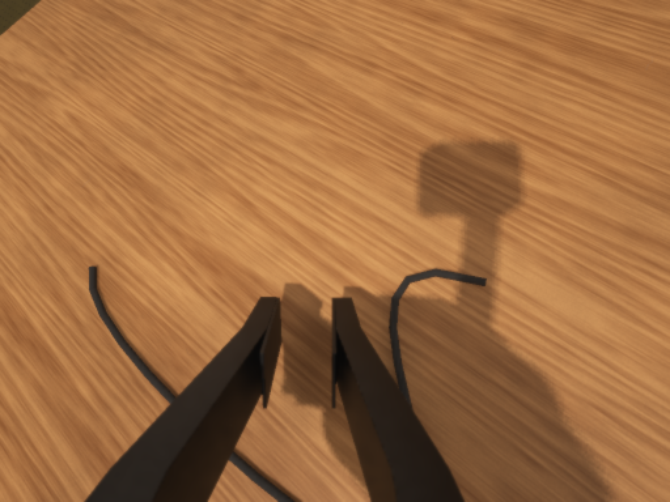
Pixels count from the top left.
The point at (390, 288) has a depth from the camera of 17.6 centimeters.
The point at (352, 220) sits 19.2 centimeters from the camera.
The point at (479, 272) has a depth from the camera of 17.1 centimeters.
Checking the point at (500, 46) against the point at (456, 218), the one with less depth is the point at (456, 218).
